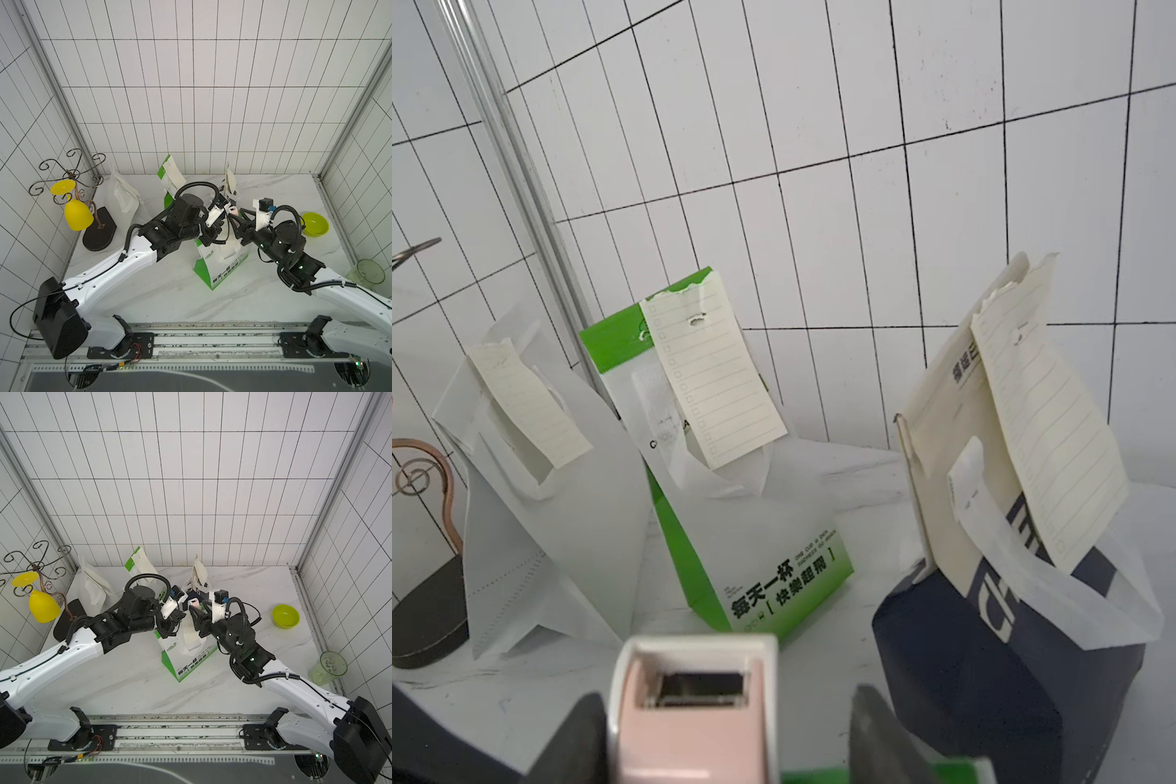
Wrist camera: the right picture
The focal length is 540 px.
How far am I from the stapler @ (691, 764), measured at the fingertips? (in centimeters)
1.2

